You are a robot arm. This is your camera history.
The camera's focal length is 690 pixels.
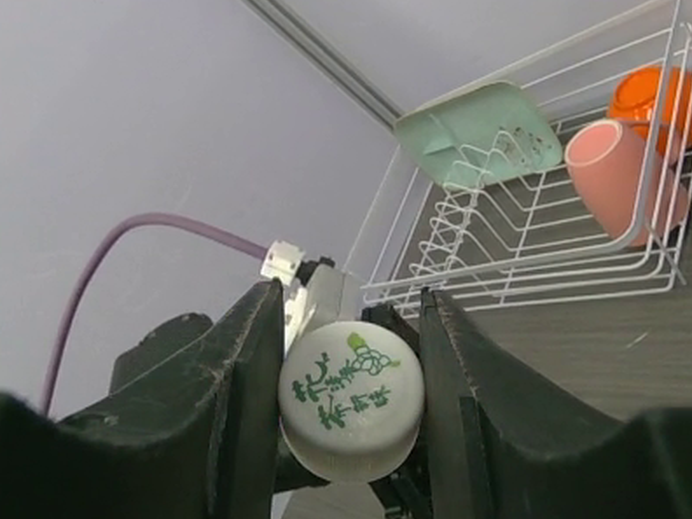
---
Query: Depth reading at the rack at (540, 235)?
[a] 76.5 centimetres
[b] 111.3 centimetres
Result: [a] 76.5 centimetres
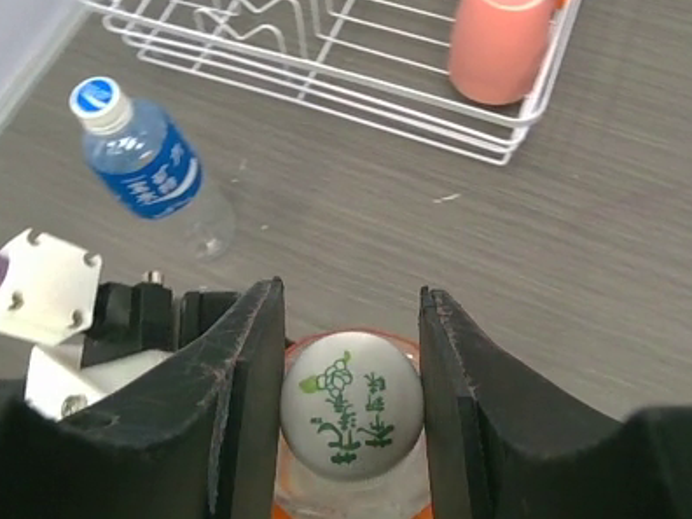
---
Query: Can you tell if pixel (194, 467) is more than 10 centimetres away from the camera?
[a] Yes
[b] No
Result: [b] No
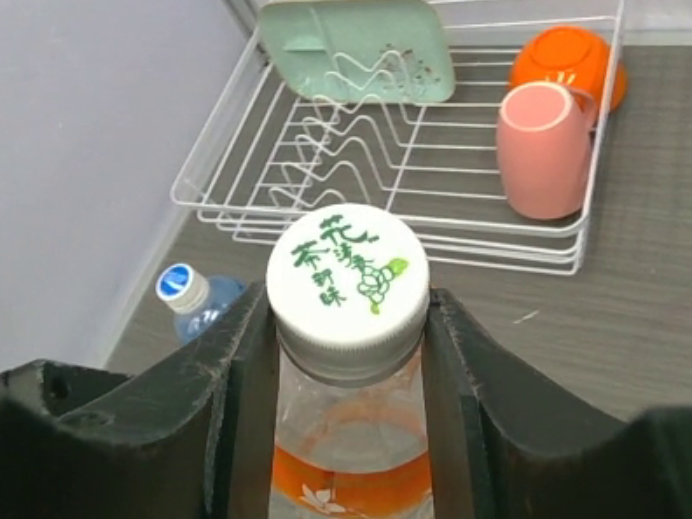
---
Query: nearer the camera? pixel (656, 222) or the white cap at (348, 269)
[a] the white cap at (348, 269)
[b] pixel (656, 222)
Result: [a] the white cap at (348, 269)
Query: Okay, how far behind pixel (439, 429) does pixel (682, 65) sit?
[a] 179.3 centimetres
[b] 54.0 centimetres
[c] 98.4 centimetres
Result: [b] 54.0 centimetres
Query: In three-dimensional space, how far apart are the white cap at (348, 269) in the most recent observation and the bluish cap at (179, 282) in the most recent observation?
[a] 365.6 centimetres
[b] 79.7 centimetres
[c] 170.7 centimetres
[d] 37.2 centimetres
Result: [d] 37.2 centimetres
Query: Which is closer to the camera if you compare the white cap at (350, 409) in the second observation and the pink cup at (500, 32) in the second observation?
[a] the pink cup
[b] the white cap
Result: [b] the white cap
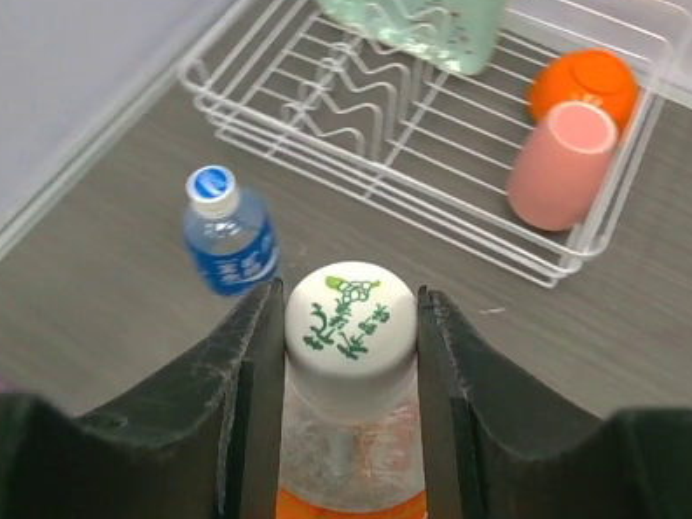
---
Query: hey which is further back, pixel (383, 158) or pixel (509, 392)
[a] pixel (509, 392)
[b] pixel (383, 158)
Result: [b] pixel (383, 158)
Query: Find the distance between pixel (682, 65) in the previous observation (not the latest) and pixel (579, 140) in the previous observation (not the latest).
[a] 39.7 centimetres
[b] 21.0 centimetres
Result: [b] 21.0 centimetres
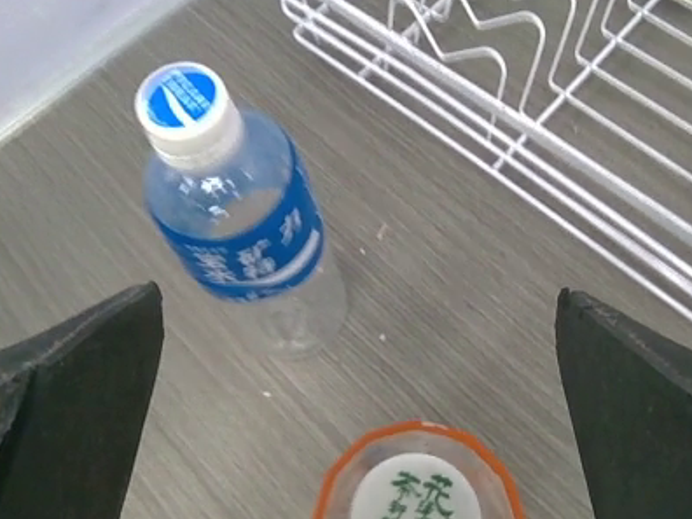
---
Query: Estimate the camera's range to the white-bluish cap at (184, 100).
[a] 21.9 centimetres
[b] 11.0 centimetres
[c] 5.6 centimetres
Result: [a] 21.9 centimetres
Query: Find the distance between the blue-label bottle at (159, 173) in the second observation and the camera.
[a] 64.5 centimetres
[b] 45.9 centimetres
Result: [b] 45.9 centimetres
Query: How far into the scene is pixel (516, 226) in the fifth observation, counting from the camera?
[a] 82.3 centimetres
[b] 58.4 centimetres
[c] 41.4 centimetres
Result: [c] 41.4 centimetres
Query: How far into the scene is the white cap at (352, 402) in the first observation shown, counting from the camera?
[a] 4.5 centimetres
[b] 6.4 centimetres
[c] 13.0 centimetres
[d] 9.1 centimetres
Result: [c] 13.0 centimetres
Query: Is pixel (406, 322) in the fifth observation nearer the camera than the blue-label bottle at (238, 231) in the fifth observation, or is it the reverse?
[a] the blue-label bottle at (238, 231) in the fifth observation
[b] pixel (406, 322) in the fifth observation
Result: [a] the blue-label bottle at (238, 231) in the fifth observation
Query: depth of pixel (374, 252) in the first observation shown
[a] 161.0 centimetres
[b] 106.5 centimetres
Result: [b] 106.5 centimetres
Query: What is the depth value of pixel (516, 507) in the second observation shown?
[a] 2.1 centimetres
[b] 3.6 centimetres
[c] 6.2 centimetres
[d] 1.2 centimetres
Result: [c] 6.2 centimetres
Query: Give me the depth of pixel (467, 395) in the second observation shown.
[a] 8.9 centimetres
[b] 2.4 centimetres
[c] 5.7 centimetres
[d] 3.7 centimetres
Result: [a] 8.9 centimetres
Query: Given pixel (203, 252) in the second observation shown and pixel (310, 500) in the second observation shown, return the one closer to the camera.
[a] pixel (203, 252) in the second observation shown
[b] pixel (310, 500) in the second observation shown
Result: [b] pixel (310, 500) in the second observation shown
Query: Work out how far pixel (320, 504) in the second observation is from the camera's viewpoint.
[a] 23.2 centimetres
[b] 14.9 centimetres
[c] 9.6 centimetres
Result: [b] 14.9 centimetres
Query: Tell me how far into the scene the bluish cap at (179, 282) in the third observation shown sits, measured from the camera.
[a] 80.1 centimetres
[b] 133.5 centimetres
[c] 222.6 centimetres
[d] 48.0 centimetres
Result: [d] 48.0 centimetres
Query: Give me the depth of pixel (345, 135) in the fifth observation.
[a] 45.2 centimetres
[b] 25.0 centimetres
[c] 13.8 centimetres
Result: [a] 45.2 centimetres
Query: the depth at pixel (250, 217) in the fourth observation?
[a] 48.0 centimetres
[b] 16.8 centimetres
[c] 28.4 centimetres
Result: [a] 48.0 centimetres
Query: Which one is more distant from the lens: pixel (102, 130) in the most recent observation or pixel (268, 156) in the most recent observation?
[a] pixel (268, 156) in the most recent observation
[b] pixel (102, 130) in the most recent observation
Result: [b] pixel (102, 130) in the most recent observation
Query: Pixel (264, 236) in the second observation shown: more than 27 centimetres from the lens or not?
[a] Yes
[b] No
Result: [a] Yes
